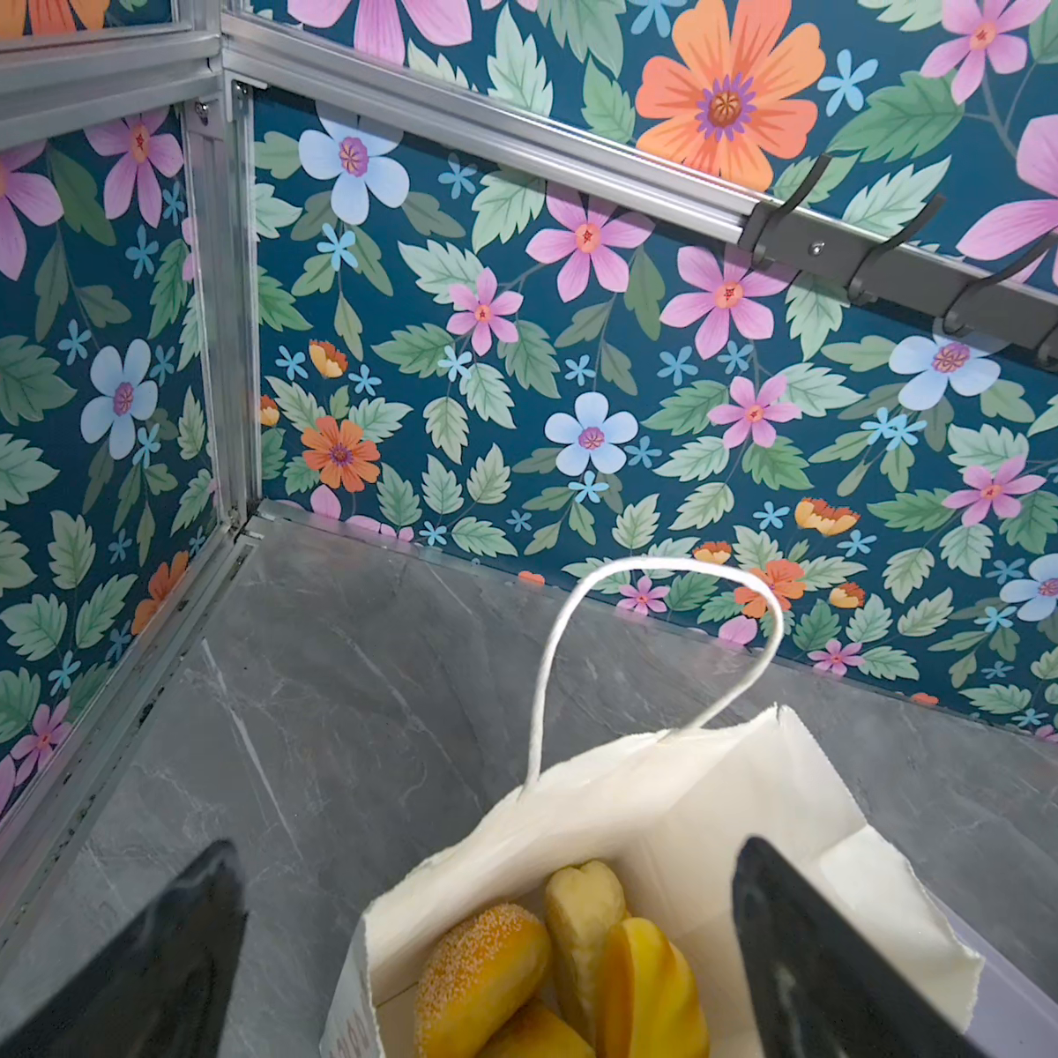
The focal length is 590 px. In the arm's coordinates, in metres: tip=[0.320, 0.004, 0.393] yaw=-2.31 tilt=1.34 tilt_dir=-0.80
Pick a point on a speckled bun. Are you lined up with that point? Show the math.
Speckled bun: pixel (489, 960)
Going straight down, the gripper lands: below the image
Gap right in the image ~ 0.070 m
Gap up in the image ~ 0.067 m
Image right, in the arm's axes = (cos(yaw), sin(yaw)) = (cos(-2.31), sin(-2.31)) = (-0.674, -0.739)
Image up, in the arm's axes = (-sin(yaw), cos(yaw)) = (0.739, -0.674)
Move = gap right * image right + gap up * image up = 0.070 * (-0.674, -0.739) + 0.067 * (0.739, -0.674) = (0.002, -0.097) m
Target = tip + move = (0.320, 0.004) + (0.002, -0.097) = (0.322, -0.093) m
Distance to move = sqrt(0.002**2 + (-0.097)**2) = 0.097 m
Lined up (within 0.02 m)? 0.097 >= 0.02, so no
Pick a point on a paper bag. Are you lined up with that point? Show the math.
Paper bag: pixel (660, 802)
Going straight down, the gripper lands: below the image
Gap right in the image ~ 0.157 m
Gap up in the image ~ 0.127 m
Image right, in the arm's axes = (cos(yaw), sin(yaw)) = (cos(-2.31), sin(-2.31)) = (-0.674, -0.739)
Image up, in the arm's axes = (-sin(yaw), cos(yaw)) = (0.739, -0.674)
Move = gap right * image right + gap up * image up = 0.157 * (-0.674, -0.739) + 0.127 * (0.739, -0.674) = (-0.012, -0.202) m
Target = tip + move = (0.320, 0.004) + (-0.012, -0.202) = (0.308, -0.198) m
Distance to move = sqrt((-0.012)**2 + (-0.202)**2) = 0.202 m
Lined up (within 0.02 m)? 0.202 >= 0.02, so no
